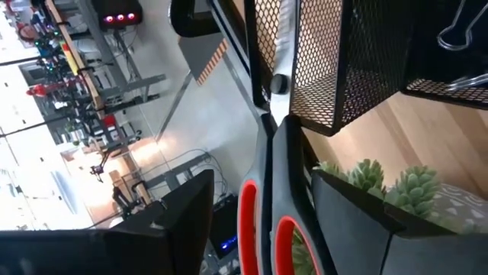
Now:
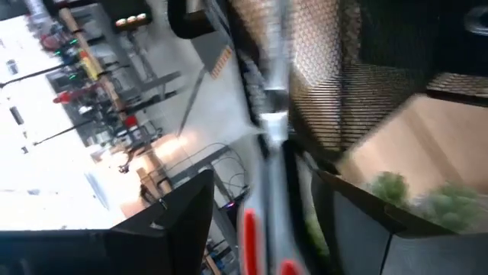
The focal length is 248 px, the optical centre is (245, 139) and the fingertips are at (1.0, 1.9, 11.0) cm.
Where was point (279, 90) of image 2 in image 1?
[286, 75]
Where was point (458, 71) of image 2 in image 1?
[428, 76]
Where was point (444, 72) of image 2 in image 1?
[415, 76]
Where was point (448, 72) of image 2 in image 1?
[418, 78]
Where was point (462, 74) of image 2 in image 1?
[428, 79]
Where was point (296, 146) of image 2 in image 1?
[298, 121]
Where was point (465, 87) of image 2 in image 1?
[430, 88]
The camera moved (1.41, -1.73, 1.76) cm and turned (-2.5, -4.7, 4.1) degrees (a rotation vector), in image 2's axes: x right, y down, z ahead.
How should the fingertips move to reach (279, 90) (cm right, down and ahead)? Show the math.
In image 1: (286, 75)
Lens distortion: small
Corrected for the turn = (286, 75) rotated by (2.5, 4.7, -4.1) degrees = (303, 59)
Parallax in y = 59 - 90 = -31 px
Pixels from centre = 59 - 139 = -80 px
Depth = (focal length × move down - pixels from centre × move ahead) / parallax = (248 × (-1.73) - (-80) × 1.76) / (-31) = (-429.04 - (-140.8)) / (-31) = -288.24 / (-31) = 9.3 cm
Right of the camera = (x - centre x) × depth / focal length = (279 - 245) × 9.3 / 248 = 1.3 cm
Down from the camera = (y - centre y) × depth / focal length = (90 - 139) × 9.3 / 248 = -1.8 cm
Offset = (right, down, depth) - fingertips = (1.3, -1.8, 9.3) - (1.0, 1.9, 11.0) = (0.3, -3.7, -1.7) cm
Would the fingertips close on that exact spot? no
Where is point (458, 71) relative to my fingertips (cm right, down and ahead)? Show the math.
In image 1: (428, 76)
Lens distortion: small
Corrected for the turn = (428, 76) rotated by (2.5, 4.7, -4.1) degrees = (458, 45)
Parallax in y = 45 - 71 = -26 px
Pixels from centre = 45 - 139 = -94 px
Depth = (focal length × move down - pixels from centre × move ahead) / parallax = (248 × (-1.73) - (-94) × 1.76) / (-26) = (-429.04 - (-165.44)) / (-26) = -263.6 / (-26) = 10.1 cm
Right of the camera = (x - centre x) × depth / focal length = (458 - 245) × 10.1 / 248 = 8.7 cm
Down from the camera = (y - centre y) × depth / focal length = (71 - 139) × 10.1 / 248 = -2.8 cm
Offset = (right, down, depth) - fingertips = (8.7, -2.8, 10.1) - (1.0, 1.9, 11.0) = (7.7, -4.7, -0.9) cm
Would the fingertips close on that exact spot? no
